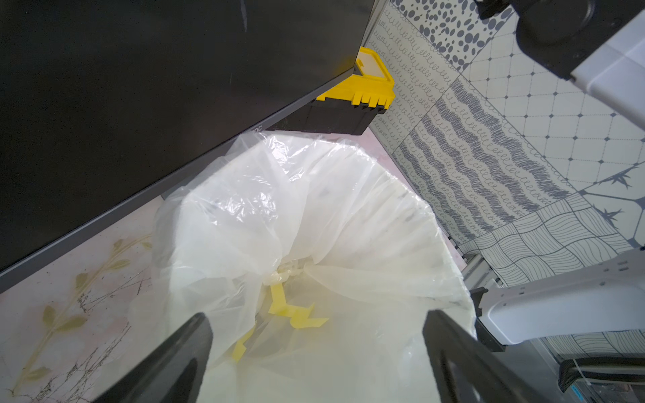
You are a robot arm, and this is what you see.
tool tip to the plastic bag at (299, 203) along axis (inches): 5.1
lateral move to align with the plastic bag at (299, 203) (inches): left 0.7
